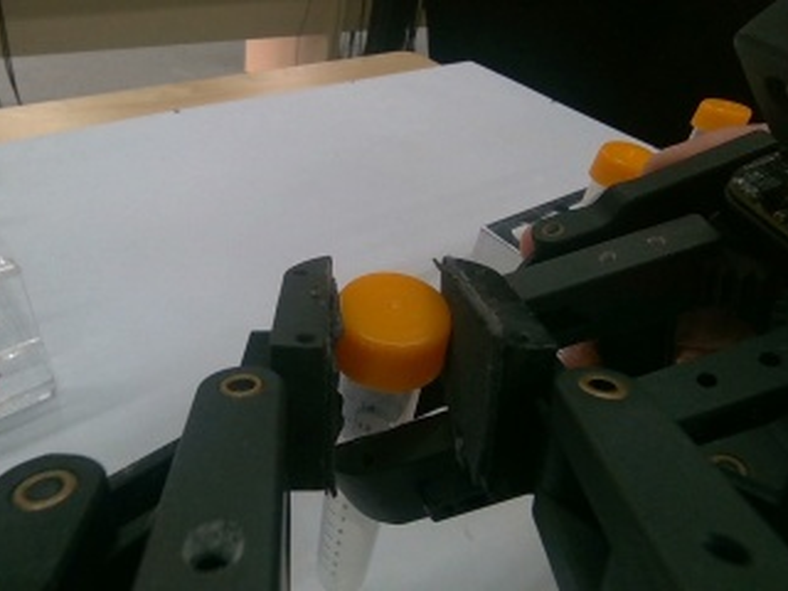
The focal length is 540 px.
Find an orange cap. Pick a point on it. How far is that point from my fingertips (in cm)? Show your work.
Where the fingertips would meet: pixel (377, 331), depth ≈ 11.4 cm
Orange cap: pixel (392, 345), depth ≈ 8.9 cm
Forward = object depth - fingertip depth = 8.9 - 11.4 = -2.5 cm
Right of the fingertips ≈ 0.1 cm
Down from the fingertips ≈ 0.1 cm
Distance = sqrt(forward^2 + right^2 + down^2) = sqrt((-2.5)^2 + 0.1^2 + 0.1^2) = 2.5 cm
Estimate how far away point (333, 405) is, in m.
0.084
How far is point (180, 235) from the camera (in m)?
0.330
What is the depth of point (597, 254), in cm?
12.1
